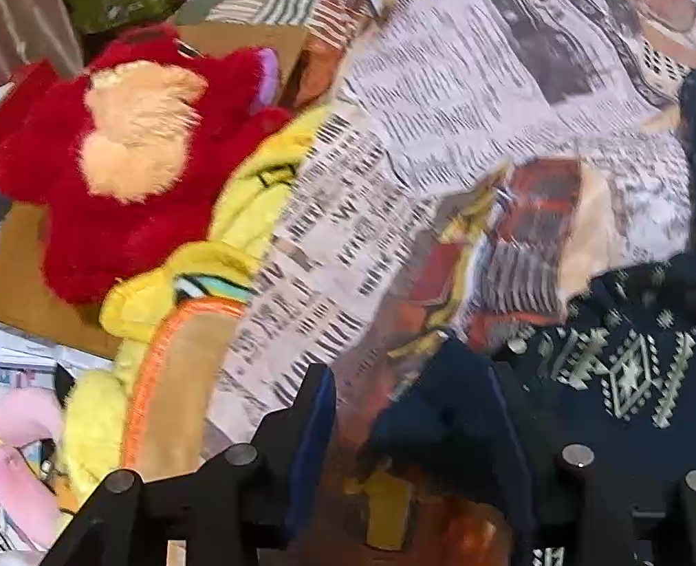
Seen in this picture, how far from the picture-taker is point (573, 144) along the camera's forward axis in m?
0.288

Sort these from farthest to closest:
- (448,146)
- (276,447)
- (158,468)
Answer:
(448,146) > (158,468) > (276,447)

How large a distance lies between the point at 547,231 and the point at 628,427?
138 mm

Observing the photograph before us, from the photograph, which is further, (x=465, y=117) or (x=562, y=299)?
(x=465, y=117)

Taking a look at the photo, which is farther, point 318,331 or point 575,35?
point 575,35

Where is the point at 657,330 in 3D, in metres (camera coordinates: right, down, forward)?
(0.179, 0.030, 0.198)

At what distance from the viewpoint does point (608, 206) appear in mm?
243

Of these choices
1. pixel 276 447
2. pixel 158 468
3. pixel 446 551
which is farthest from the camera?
pixel 446 551

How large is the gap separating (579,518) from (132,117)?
1.272 ft

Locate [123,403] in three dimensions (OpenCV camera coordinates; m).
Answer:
(-0.116, 0.061, 0.188)

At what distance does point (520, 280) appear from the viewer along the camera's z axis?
0.249 m

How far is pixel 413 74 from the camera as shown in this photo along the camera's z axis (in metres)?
0.342

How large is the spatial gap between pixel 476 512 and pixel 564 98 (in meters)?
0.349

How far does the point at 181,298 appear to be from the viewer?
0.241 m

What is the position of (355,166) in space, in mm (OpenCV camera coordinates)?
(5, -82, 292)

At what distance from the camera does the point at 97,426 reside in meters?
0.184

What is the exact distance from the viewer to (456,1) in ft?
1.189

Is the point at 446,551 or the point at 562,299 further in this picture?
the point at 562,299

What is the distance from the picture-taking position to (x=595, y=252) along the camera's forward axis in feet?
0.803

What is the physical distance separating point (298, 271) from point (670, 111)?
37.1cm

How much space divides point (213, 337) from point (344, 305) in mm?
72

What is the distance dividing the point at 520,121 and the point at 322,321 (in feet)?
0.823

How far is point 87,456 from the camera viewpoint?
0.179 metres
